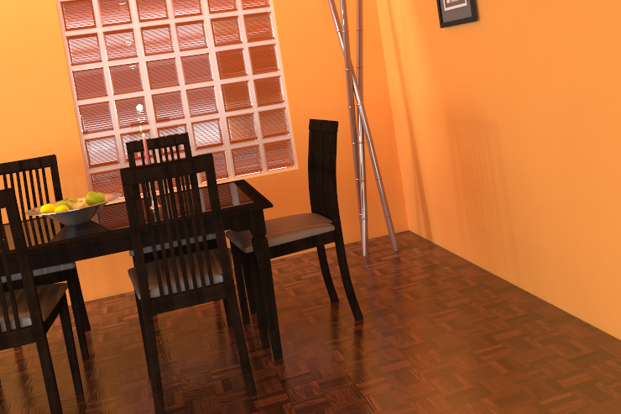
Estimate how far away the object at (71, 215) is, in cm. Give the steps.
Endpoints: (31, 217), (123, 196)
Physical size ≈ 35.1 cm
Apparent size = √((123 - 31)² + (217 - 196)²) = 94 px
Focal length ≈ 740 px
Depth = focal length × physical size / apparent size = 740 × 35.1 / 94 = 276.3 cm
